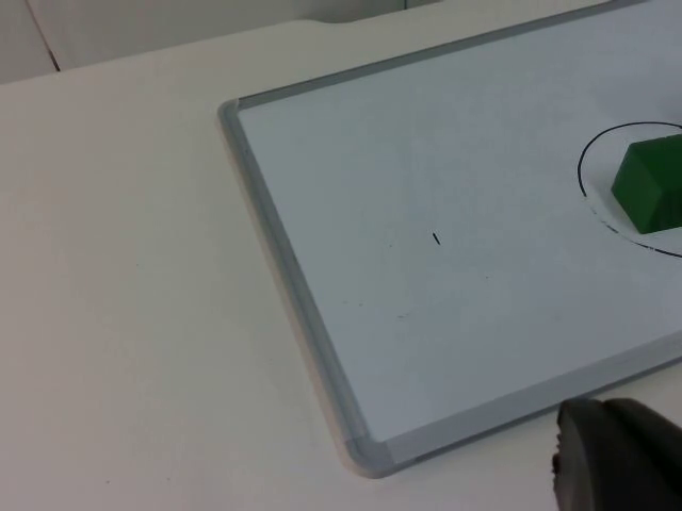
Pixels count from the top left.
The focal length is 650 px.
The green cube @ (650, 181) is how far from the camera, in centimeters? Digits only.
47.8
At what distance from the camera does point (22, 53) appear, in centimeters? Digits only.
66.8
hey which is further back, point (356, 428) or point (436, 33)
point (436, 33)
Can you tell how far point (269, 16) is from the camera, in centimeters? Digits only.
72.9
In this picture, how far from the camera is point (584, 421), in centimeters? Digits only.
10.7
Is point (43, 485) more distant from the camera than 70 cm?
no
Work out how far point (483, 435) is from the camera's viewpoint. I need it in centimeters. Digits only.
40.7
